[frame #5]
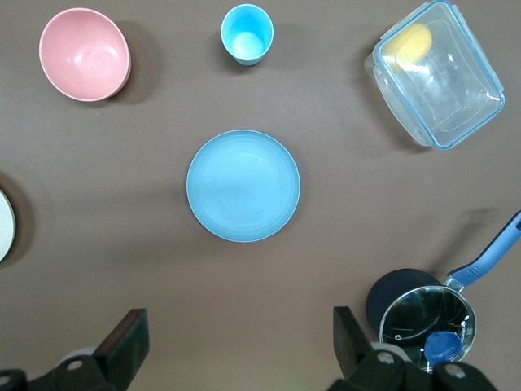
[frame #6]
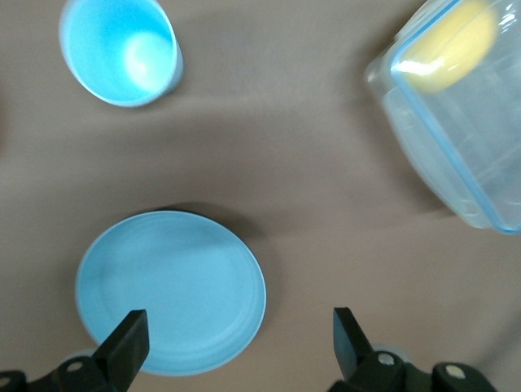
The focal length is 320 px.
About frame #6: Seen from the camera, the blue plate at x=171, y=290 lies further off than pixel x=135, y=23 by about 8.2cm.
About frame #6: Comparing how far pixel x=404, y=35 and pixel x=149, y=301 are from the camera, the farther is pixel x=149, y=301.
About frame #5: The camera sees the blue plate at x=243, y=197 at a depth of 57.4cm.
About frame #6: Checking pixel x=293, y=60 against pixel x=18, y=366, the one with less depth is pixel x=293, y=60.
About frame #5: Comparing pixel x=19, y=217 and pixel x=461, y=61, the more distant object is pixel x=19, y=217.
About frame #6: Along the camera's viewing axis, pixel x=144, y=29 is 28.2cm out.
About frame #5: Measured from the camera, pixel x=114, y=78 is 53.0cm away.
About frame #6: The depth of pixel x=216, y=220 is 34.1cm.
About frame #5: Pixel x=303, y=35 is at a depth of 53.4cm.
